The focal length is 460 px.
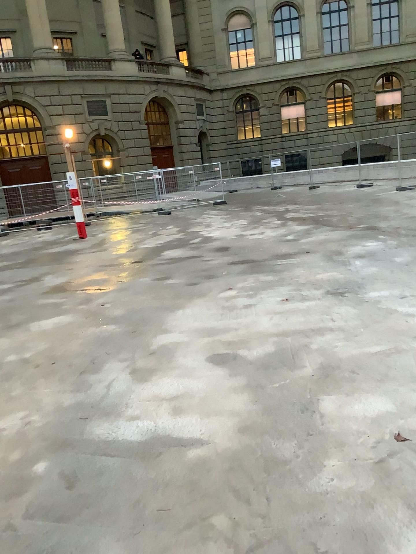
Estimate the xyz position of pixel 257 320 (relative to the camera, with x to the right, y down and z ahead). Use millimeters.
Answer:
(479, 466, 4336)

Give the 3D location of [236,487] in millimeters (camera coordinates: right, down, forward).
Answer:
(139, 1035, 2199)

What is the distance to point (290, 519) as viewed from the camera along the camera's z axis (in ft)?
6.44

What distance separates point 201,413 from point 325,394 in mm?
779

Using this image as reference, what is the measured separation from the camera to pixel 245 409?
284 cm

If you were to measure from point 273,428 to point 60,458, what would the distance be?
121 cm

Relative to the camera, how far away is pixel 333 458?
229cm

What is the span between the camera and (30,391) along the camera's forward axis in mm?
3447

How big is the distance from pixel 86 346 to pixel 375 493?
2.84m

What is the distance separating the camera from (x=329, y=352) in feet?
11.2

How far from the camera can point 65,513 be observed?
7.11 ft

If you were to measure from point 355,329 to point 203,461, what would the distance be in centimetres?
195

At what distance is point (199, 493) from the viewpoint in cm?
219

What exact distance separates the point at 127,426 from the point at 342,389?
135cm

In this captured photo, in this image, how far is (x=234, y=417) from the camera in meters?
2.76

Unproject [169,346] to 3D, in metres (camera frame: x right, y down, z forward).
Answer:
(-0.33, 0.65, 3.96)

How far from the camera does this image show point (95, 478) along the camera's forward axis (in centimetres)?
239
